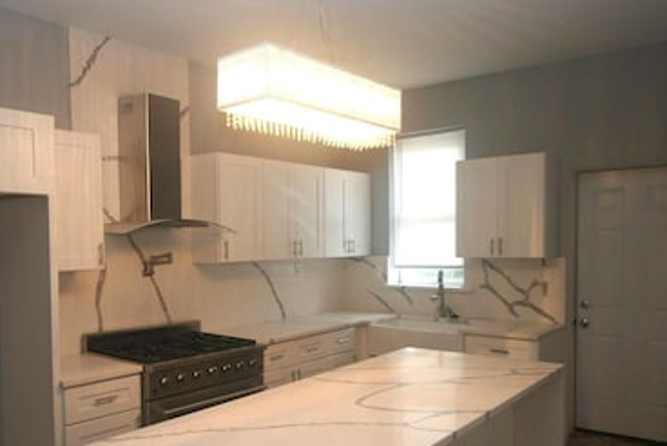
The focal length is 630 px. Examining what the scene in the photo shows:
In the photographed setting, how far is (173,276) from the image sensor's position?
13.8 feet

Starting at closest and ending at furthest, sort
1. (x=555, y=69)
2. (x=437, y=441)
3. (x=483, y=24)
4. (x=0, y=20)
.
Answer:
(x=437, y=441) → (x=0, y=20) → (x=483, y=24) → (x=555, y=69)

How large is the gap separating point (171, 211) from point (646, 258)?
3314 millimetres

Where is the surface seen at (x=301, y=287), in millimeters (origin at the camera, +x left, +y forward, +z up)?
(280, 5393, -561)

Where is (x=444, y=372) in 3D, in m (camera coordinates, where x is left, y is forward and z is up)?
(-0.51, 2.91, -0.69)

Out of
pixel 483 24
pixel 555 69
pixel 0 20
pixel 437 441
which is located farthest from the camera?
pixel 555 69

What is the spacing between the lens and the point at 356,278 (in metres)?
5.86

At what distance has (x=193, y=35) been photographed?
3.85 m

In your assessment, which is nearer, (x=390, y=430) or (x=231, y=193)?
(x=390, y=430)

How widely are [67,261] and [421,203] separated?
3204mm

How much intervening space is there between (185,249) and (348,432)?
102 inches

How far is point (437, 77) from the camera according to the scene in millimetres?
5153

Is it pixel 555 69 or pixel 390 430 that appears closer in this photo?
pixel 390 430

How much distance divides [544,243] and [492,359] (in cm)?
167

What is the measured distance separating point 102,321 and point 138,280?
0.38 meters

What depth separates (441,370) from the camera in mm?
2948

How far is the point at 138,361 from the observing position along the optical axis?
3.28 metres

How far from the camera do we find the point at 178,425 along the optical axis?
2.09 m

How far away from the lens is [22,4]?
129 inches

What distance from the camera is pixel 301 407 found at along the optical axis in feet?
7.59

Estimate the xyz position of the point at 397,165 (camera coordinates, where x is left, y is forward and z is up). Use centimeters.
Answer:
(-55, 568, 49)

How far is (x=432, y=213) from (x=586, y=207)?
3.93ft

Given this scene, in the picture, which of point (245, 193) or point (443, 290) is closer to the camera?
point (245, 193)
